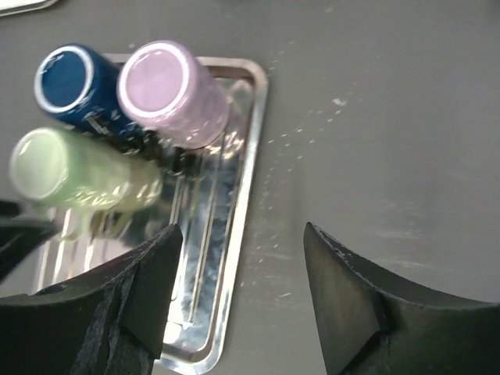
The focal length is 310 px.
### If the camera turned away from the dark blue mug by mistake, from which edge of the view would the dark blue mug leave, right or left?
left

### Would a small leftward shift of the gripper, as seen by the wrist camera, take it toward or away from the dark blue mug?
toward

